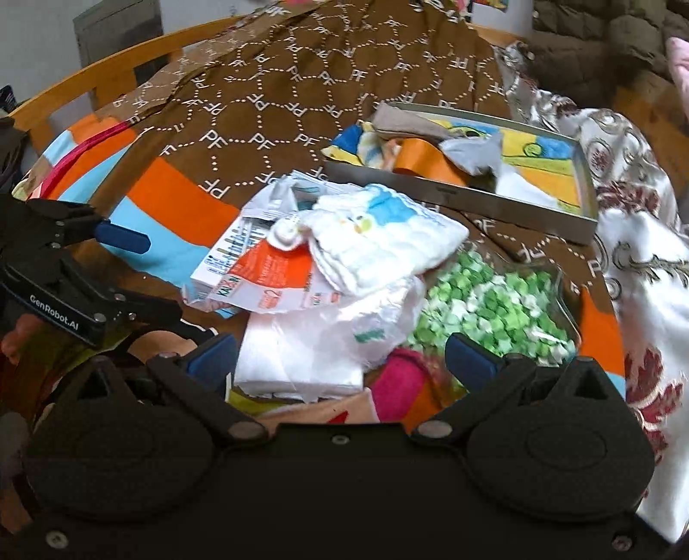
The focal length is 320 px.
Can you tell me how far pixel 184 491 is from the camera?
0.127 ft

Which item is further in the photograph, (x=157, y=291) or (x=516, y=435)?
(x=157, y=291)

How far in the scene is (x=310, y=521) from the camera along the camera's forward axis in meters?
0.038

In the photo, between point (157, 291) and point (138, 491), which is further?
point (157, 291)

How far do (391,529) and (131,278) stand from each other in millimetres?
353

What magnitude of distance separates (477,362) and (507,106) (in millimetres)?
743

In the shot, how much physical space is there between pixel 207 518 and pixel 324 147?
1.823 feet

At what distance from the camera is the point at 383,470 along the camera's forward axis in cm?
4.7

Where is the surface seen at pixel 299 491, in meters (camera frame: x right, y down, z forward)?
(-0.008, 0.033, 0.042)

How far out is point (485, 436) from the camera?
52 millimetres

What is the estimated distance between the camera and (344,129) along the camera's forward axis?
1.803 ft

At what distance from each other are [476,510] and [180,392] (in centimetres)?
6.8

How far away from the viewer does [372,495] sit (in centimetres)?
4.2

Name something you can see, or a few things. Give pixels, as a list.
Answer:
- pink cloth (398,379)

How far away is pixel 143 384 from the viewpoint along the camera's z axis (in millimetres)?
72

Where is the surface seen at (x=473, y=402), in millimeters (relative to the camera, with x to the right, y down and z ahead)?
(29, 29, 68)

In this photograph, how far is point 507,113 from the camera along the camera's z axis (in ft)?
2.015
